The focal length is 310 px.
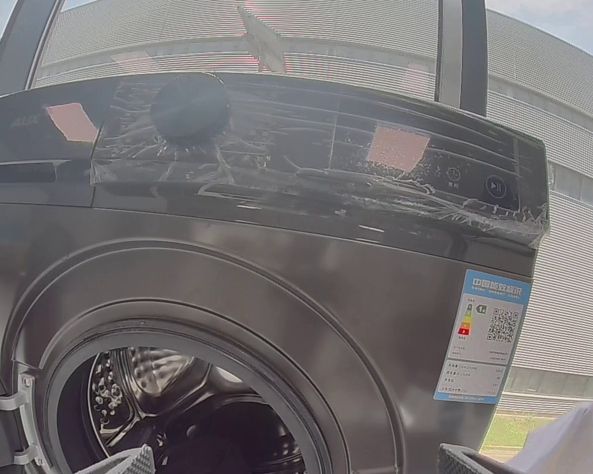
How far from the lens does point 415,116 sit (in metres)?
0.229

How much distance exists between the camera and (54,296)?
9.41 inches

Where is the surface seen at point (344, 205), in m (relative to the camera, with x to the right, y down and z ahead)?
(0.034, -0.023, 0.223)

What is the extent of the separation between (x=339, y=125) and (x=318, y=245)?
0.299ft

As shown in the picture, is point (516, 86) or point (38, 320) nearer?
point (38, 320)

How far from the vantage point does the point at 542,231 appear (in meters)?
0.206

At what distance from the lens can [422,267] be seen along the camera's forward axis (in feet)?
0.734

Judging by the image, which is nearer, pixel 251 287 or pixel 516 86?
pixel 251 287

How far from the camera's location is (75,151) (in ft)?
0.755

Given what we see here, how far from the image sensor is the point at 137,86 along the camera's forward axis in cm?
23.4

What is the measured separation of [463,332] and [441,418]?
0.081 meters

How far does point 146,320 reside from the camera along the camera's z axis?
237 mm

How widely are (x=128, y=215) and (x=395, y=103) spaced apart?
0.749 feet

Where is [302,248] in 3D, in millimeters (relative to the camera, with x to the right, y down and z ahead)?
(4, 8, 229)

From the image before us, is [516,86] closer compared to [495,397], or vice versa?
[495,397]

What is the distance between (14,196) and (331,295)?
1.036 feet

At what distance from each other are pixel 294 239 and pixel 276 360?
3.91 inches

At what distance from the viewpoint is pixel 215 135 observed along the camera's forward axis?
226 millimetres

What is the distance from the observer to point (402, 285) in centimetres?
22.5

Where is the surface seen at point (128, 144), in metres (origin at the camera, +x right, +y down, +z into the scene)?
(-0.133, -0.079, 0.228)

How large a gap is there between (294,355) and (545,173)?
0.860 feet
